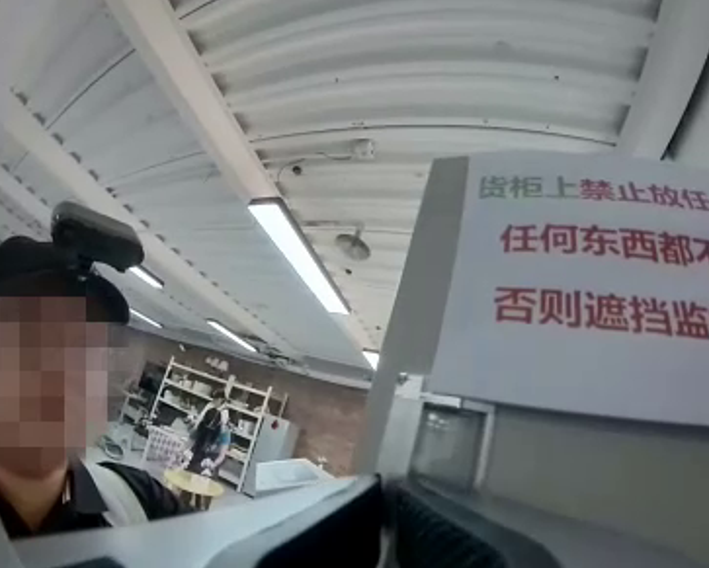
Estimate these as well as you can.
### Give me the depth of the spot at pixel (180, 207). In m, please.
2.363 meters, roughly.

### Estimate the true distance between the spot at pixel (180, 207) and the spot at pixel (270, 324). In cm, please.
It's about 230.8 centimeters.

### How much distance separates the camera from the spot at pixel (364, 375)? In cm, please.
458.2 centimeters, roughly.

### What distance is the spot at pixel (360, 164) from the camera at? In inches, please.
Roughly 61.5 inches.

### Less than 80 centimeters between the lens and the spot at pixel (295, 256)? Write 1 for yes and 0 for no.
0

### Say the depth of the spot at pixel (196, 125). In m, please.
It's about 1.351 meters away.

